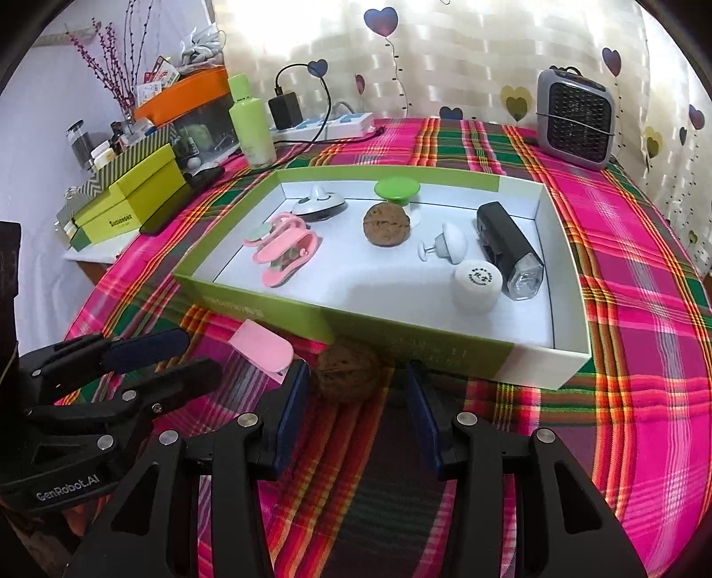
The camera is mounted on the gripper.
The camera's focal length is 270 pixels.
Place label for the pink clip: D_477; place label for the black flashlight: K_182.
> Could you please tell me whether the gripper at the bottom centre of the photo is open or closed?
It is open
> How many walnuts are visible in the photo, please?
Two walnuts
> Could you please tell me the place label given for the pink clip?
D_477
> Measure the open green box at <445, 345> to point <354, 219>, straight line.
142 mm
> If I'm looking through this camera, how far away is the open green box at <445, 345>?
104 mm
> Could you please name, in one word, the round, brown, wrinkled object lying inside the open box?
Walnut
